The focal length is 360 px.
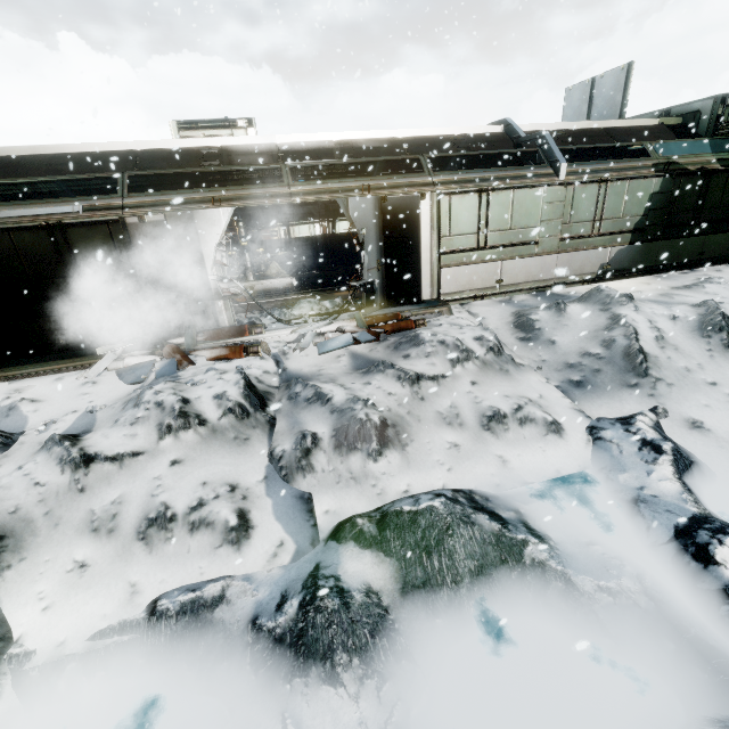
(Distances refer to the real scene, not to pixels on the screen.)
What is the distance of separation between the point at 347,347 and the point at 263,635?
218 inches

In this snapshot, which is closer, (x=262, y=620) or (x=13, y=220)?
(x=262, y=620)

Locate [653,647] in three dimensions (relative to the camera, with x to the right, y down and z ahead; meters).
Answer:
(2.63, 2.58, 3.32)

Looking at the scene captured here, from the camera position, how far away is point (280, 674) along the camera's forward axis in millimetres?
3256

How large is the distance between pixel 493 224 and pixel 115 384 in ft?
31.3

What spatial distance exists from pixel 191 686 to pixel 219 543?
1.25 meters

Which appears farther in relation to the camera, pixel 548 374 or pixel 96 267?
pixel 96 267

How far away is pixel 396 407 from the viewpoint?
5.92m

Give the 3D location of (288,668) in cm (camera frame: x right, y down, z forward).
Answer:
(-68, 272, 327)

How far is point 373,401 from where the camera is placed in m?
5.85

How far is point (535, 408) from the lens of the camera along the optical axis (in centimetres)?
604

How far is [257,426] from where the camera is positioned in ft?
18.9

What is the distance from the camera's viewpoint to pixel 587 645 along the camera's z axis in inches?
135

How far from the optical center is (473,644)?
353 centimetres

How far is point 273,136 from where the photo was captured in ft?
33.8

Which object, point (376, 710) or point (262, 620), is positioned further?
point (262, 620)

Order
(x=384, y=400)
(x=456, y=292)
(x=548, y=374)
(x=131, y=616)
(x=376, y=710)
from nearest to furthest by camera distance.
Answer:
(x=376, y=710), (x=131, y=616), (x=384, y=400), (x=548, y=374), (x=456, y=292)

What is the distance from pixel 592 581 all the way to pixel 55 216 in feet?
35.9

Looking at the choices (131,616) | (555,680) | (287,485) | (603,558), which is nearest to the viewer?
(555,680)

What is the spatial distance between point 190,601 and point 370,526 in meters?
2.02

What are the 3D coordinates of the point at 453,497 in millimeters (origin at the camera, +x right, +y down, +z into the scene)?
(1096, 1627, 4469)

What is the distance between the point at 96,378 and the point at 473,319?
8573mm

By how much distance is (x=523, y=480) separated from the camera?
5.21 m
